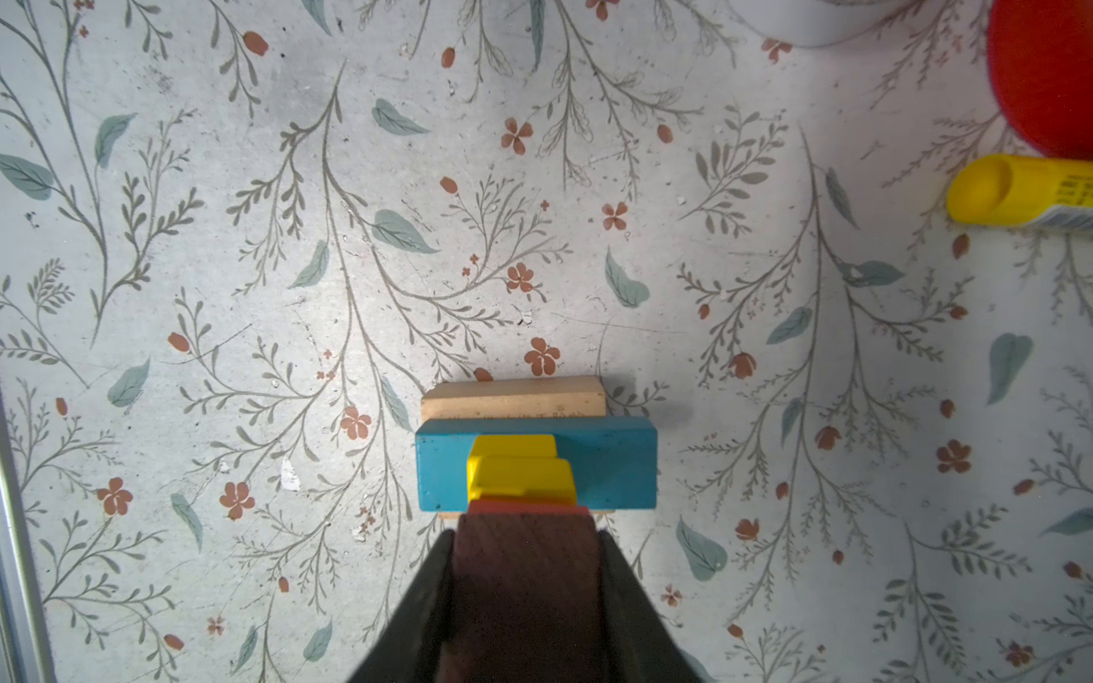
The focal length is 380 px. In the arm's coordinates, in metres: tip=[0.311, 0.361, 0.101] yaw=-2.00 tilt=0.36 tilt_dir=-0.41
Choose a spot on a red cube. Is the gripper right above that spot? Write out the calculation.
Red cube: pixel (526, 504)
Spot straight below the gripper: (522, 554)
Offset right in the picture ≈ 0.001 m
Offset up in the picture ≈ 0.012 m
Picture right, in the arm's axes = (cos(yaw), sin(yaw)) = (cos(-2.00), sin(-2.00)) = (-0.416, -0.909)
Picture up, in the arm's axes = (-sin(yaw), cos(yaw)) = (0.909, -0.416)
Move = offset right · picture right + offset up · picture up = 0.001 · (-0.416, -0.909) + 0.012 · (0.909, -0.416) = (0.010, -0.006) m
New position = tip + move = (0.311, 0.361) + (0.010, -0.006) = (0.321, 0.355) m
Length of the move = √(0.010² + (-0.006)²) = 0.012 m
Lined up (within 0.02 m)? 0.012 < 0.02, so yes
